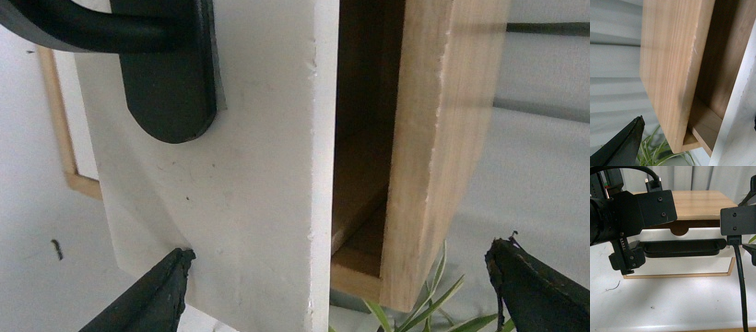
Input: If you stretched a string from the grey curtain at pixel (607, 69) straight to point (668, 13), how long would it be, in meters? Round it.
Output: Close to 0.29 m.
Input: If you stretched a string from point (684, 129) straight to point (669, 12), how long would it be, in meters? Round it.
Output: Close to 0.14 m.
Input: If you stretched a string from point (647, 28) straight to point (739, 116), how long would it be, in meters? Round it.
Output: Close to 0.27 m.
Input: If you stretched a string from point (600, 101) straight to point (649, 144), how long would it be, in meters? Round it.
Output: Close to 0.27 m.
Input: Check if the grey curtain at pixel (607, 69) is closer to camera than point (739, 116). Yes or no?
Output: No
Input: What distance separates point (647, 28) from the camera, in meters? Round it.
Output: Somewhere near 0.30 m.
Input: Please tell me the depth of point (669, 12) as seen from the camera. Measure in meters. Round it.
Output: Close to 0.17 m.
